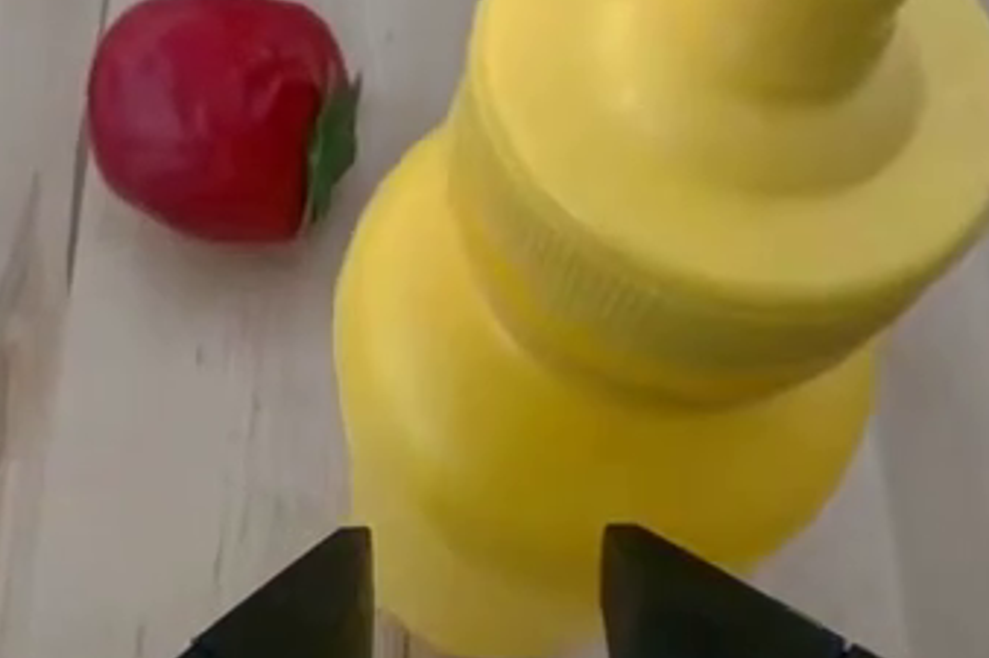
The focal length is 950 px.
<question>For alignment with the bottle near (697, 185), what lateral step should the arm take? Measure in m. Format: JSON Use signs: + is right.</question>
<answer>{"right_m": 0.012}</answer>
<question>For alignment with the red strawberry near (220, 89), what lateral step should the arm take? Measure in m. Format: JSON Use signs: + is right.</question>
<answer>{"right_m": -0.055}</answer>
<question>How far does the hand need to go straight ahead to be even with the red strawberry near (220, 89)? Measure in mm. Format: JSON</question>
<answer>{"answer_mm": 136}</answer>
